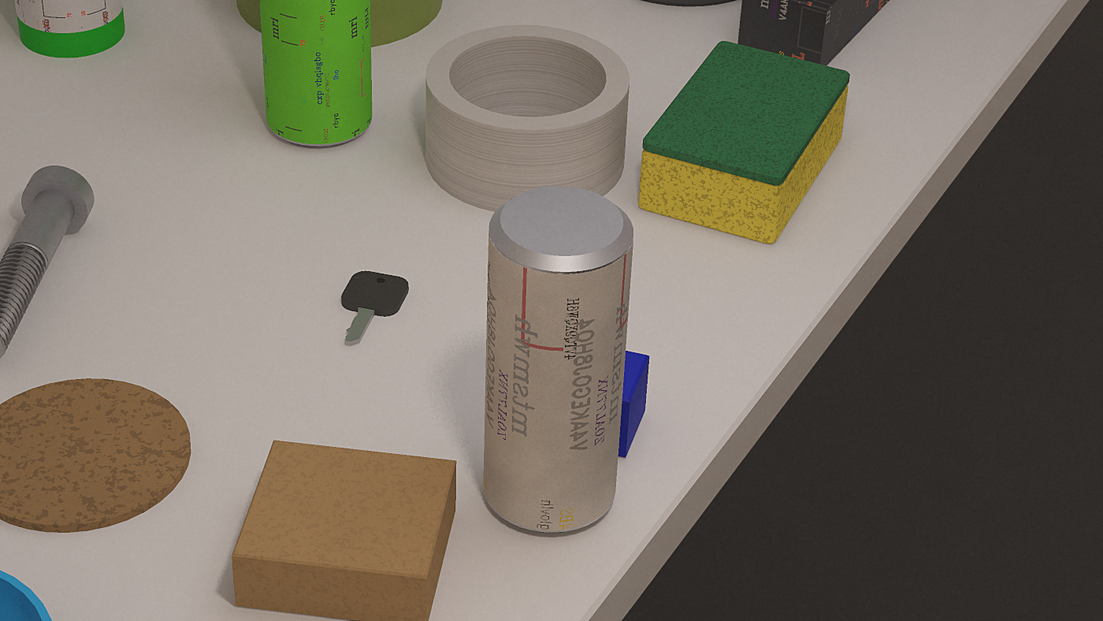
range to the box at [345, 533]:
31 in
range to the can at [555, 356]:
30 in
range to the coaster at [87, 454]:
34 in
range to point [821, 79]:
41 in
